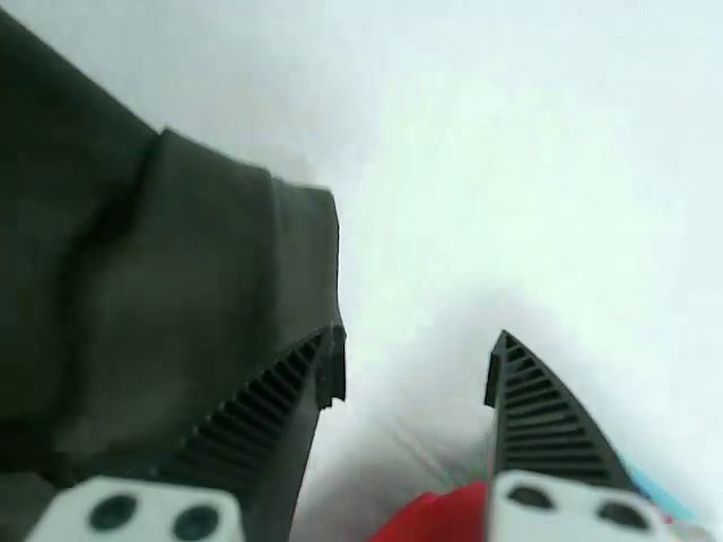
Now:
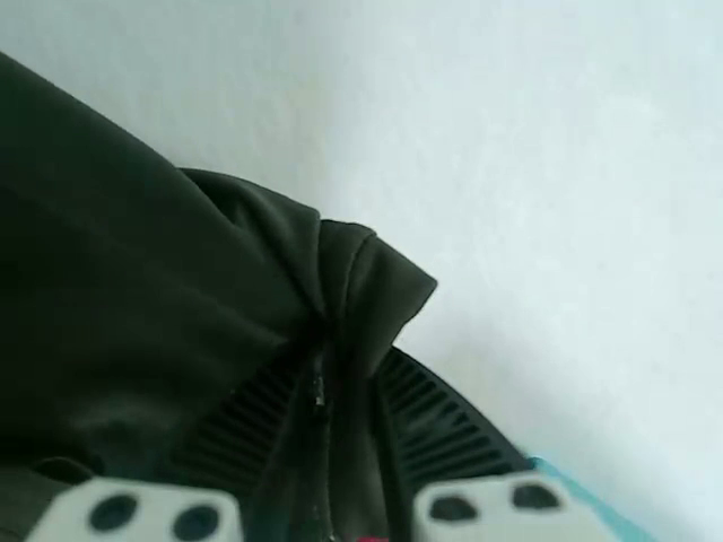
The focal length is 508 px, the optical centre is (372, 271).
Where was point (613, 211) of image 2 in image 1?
[605, 200]
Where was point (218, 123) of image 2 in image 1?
[300, 125]
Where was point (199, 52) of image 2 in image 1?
[287, 70]
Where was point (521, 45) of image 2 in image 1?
[527, 73]
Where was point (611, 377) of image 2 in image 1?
[618, 342]
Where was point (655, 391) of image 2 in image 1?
[654, 354]
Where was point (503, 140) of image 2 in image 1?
[519, 143]
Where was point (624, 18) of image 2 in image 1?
[597, 57]
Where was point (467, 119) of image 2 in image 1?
[491, 126]
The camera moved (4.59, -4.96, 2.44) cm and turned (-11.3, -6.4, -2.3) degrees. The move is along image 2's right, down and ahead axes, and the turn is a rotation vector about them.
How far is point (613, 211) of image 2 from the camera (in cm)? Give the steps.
In image 1: (605, 200)
Lens distortion: small
With the camera's turn undone = (605, 200) rotated by (11.3, 6.4, 2.3) degrees = (697, 97)
Shift in y = 97 − 211 = -114 px
Pixels from centre = 97 − 271 = -174 px
Depth = (focal length × move down − pixels from centre × move ahead) / shift = (508 × (-4.96) − (-174) × 2.44) / (-114) = (-2519.68 − (-424.56)) / (-114) = -2095.12 / (-114) = 18.4 cm
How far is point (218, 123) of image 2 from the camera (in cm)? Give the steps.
In image 1: (300, 125)
Lens distortion: small
With the camera's turn undone = (300, 125) rotated by (11.3, 6.4, 2.3) degrees = (362, 8)
Shift in x = 362 − 218 = 144 px
Pixels from centre = 362 − 372 = -10 px
Depth = (focal length × move right − pixels from centre × move ahead) / shift = (508 × 4.59 − (-10) × 2.44) / 144 = (2331.72 − (-24.4)) / 144 = 2356.12 / 144 = 16.4 cm
